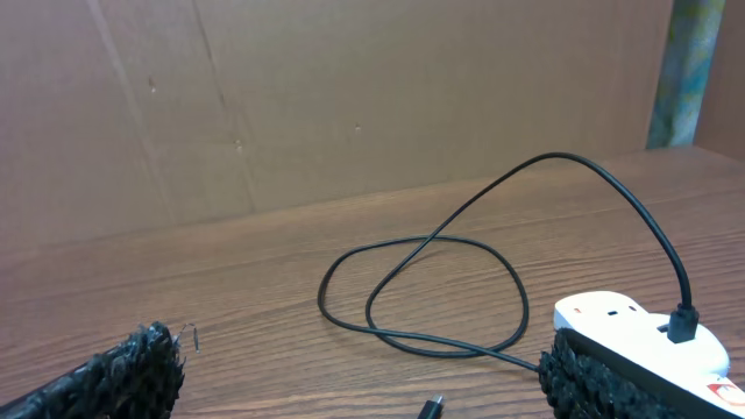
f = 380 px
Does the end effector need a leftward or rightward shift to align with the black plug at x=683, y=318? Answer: Right
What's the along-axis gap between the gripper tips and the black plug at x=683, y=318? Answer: About 0.046 m
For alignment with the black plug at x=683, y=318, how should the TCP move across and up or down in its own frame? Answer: Right by 0.125 m, then down by 0.030 m
